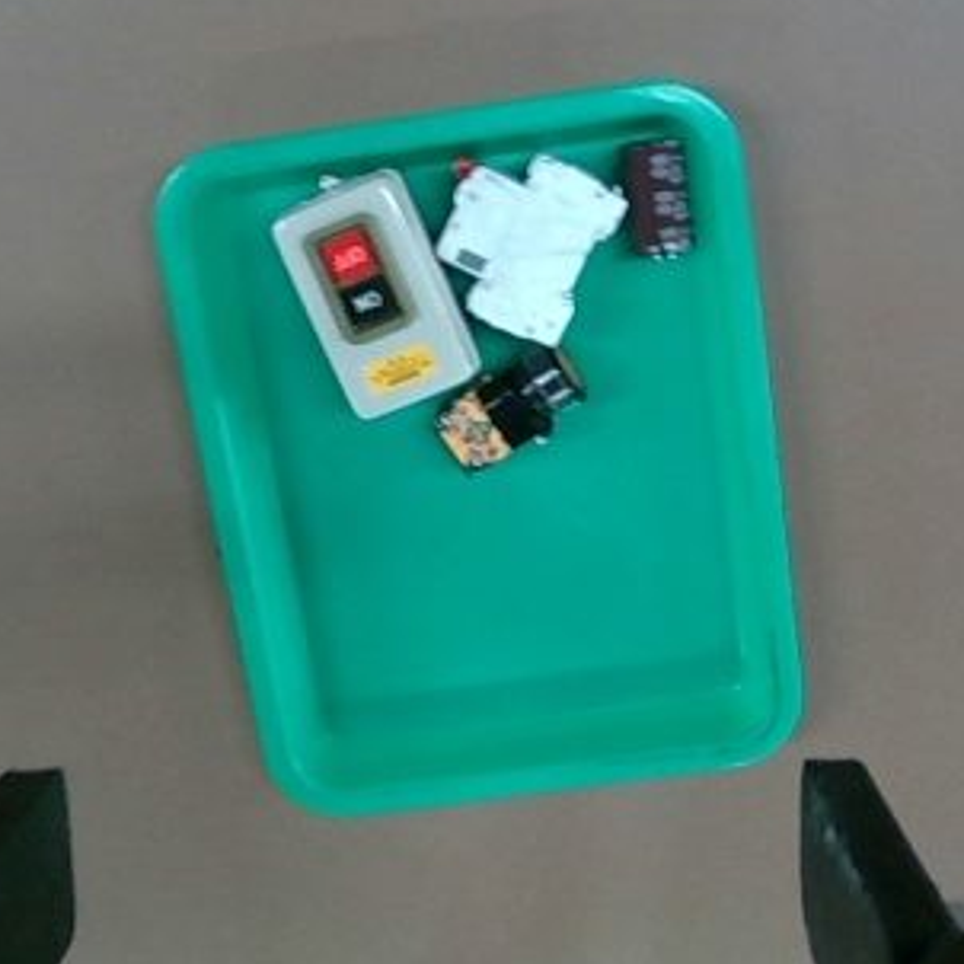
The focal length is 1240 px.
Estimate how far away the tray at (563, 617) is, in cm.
59.7
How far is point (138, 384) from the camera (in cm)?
59.4
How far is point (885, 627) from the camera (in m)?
0.615
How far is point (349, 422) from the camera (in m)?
0.594
